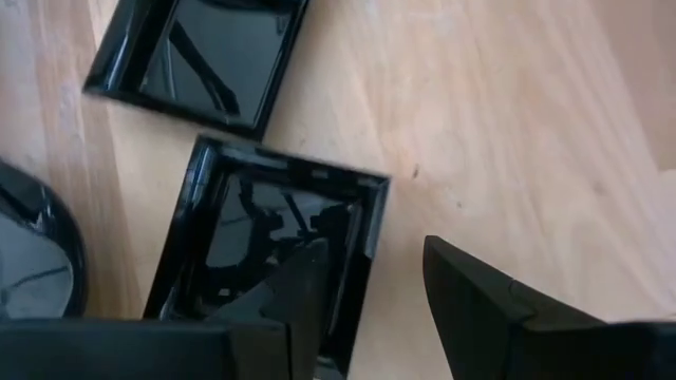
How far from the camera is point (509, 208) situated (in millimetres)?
116

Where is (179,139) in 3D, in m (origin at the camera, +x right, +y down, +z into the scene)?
(-0.058, -0.019, 0.121)

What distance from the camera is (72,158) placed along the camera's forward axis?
121 millimetres

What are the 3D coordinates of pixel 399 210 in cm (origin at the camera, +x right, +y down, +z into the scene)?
(2.1, 0.7, 11.7)

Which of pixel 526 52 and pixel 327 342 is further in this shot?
pixel 526 52

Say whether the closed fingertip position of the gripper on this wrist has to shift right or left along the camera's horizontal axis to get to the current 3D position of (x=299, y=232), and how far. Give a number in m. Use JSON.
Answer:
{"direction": "left", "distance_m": 0.023}

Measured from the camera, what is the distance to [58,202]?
0.362 feet

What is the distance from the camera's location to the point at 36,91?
125mm

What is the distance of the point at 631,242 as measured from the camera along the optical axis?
0.374ft

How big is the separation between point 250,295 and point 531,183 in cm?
10.1

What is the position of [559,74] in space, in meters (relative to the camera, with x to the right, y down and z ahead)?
(0.080, -0.043, 0.122)

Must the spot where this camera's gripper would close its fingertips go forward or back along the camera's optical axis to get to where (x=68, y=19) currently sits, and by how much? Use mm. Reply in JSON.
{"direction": "forward", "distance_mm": 20}

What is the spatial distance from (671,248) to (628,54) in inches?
2.78

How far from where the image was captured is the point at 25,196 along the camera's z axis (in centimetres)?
10.7

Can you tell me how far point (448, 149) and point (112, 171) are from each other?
120 millimetres

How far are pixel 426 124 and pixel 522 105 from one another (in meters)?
0.04

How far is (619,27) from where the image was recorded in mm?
125

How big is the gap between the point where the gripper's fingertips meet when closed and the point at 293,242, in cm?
2.6

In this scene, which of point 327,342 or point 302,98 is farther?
point 302,98

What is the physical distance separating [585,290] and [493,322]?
0.07m

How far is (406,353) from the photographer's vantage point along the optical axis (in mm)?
111

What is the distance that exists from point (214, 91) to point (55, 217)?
6.5 centimetres

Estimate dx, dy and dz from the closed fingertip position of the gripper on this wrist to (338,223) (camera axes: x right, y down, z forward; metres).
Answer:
(-0.011, -0.008, 0.000)

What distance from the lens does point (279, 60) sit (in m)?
0.12
